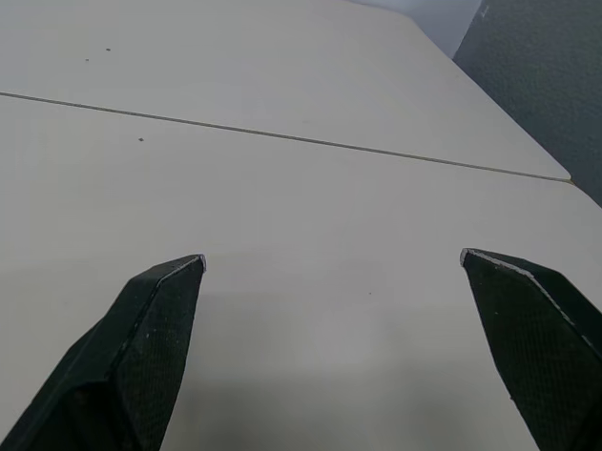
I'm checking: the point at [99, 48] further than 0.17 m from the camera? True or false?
true

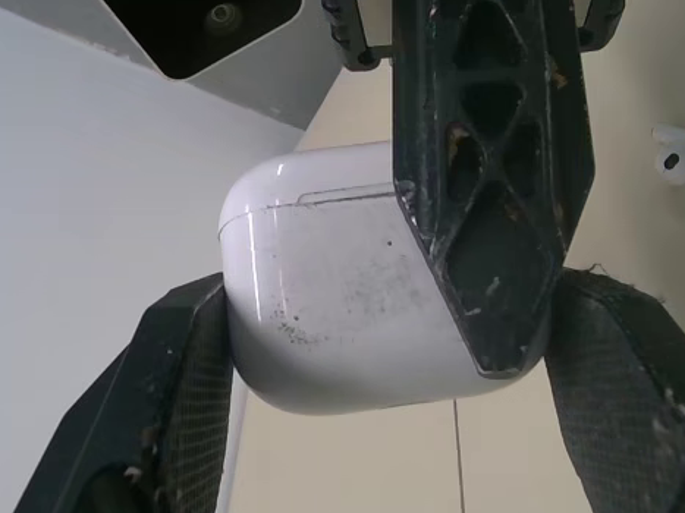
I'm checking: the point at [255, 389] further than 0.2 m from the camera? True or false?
false

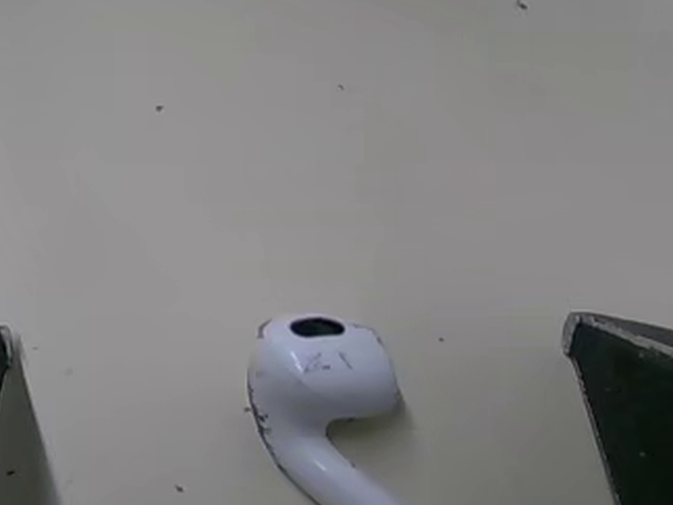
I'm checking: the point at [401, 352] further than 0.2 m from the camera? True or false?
false

